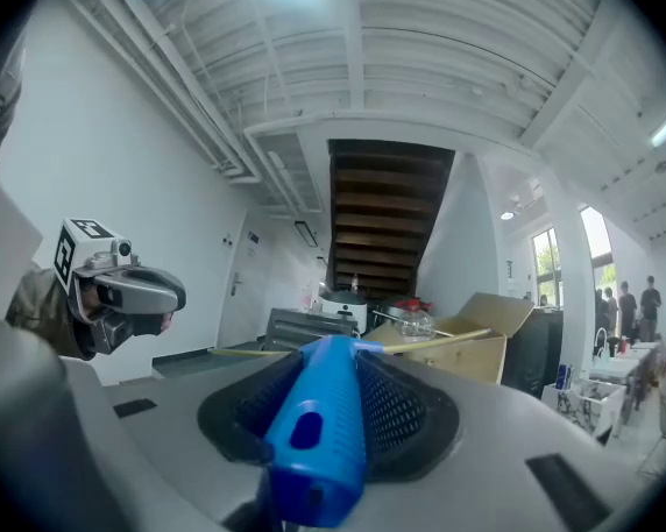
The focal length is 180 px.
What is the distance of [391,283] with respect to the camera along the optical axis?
9.076 ft

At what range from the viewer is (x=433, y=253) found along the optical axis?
6.955 ft

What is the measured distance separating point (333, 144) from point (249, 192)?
1.508 m

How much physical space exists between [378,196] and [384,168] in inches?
12.76

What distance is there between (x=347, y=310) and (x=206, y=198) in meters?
1.968

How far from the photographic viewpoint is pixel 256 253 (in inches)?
110.34

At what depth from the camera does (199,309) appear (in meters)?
1.727

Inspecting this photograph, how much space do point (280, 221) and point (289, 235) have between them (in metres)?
0.529

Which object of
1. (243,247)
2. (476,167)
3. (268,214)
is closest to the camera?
(476,167)

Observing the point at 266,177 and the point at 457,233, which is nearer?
the point at 457,233

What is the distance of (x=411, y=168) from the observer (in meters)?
1.624

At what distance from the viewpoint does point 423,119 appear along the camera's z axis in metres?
1.054

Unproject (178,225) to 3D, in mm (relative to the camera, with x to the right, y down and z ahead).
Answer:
(-1515, -404, 1372)

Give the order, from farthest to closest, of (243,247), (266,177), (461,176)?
(243,247) → (266,177) → (461,176)

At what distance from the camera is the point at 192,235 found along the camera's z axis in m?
1.559

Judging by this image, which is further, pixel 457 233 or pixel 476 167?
pixel 457 233

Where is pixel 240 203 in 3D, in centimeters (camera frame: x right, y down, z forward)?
(-130.3, -89.2, 223.3)

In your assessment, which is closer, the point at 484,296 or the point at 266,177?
the point at 484,296

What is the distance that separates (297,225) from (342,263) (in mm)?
1130

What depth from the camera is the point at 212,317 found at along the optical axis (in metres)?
1.932

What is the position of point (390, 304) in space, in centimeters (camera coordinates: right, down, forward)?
(61.2, 40.7, 179.9)

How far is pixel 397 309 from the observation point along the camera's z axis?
1.743 m

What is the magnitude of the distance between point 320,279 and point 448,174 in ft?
12.837
